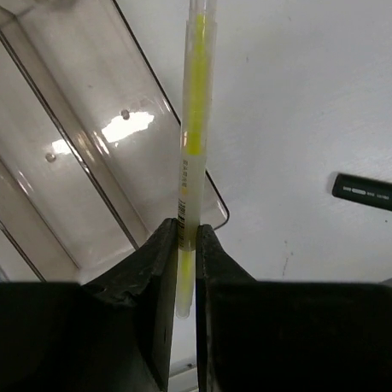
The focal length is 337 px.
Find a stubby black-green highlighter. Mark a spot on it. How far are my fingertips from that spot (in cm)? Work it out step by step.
Where the fingertips would meet: at (186, 229), depth ≈ 14.9 cm
Stubby black-green highlighter: at (384, 196), depth ≈ 32.8 cm
Forward = object depth - fingertip depth = 32.8 - 14.9 = 17.9 cm
Right of the fingertips ≈ 18.7 cm
Down from the fingertips ≈ -1.3 cm
Total distance = √(forward² + right² + down²) = √(17.9² + 18.7² + (-1.3)²) = 25.9 cm
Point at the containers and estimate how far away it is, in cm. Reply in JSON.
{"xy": [90, 167], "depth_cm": 30.7}
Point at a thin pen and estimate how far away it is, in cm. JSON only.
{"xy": [195, 112], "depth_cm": 11.9}
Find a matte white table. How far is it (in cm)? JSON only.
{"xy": [336, 69], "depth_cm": 30.8}
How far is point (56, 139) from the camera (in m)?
0.298
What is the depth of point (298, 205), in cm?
33.7
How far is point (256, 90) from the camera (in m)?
0.305
